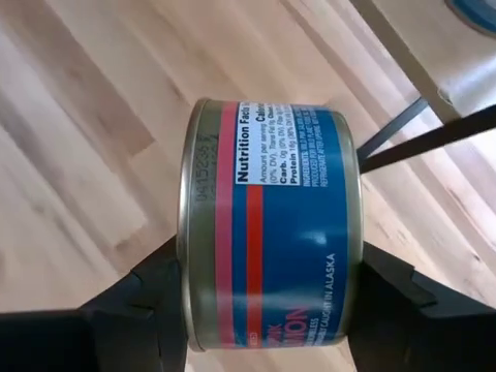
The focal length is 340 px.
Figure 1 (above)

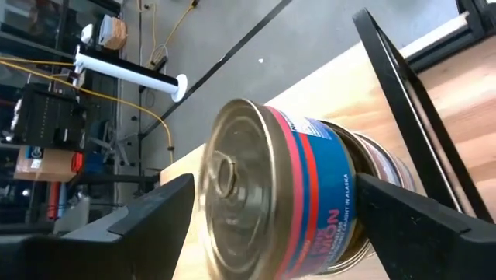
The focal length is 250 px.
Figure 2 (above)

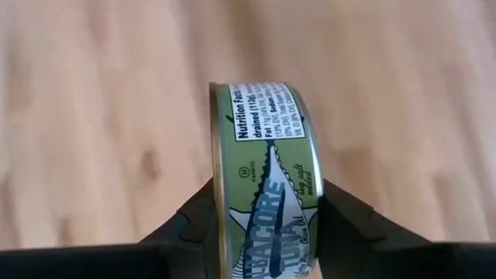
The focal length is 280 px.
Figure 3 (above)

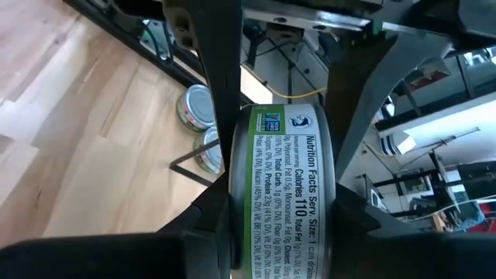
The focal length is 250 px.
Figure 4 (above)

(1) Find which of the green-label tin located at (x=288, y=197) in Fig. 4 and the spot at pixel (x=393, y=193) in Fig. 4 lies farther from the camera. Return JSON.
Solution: {"value": "spot at pixel (x=393, y=193) in Fig. 4"}
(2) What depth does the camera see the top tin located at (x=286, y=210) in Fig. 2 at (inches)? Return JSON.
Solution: {"value_in": 3.4}
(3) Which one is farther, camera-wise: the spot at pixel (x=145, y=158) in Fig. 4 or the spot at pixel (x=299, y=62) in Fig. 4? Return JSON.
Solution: {"value": "spot at pixel (x=299, y=62) in Fig. 4"}
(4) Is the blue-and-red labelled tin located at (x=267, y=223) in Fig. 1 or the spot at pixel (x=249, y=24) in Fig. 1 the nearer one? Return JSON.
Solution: {"value": "blue-and-red labelled tin located at (x=267, y=223) in Fig. 1"}
